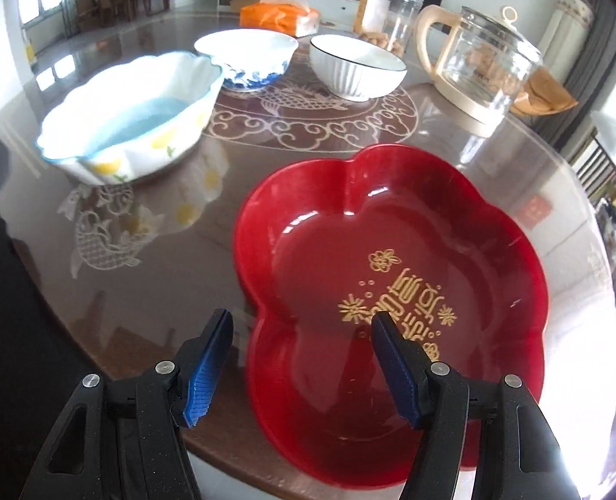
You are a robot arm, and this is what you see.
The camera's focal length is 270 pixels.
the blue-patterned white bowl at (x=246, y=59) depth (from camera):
7.8 inches
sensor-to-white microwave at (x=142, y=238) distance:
white microwave not found
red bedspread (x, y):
not in the image
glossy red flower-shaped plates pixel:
(x=394, y=261)
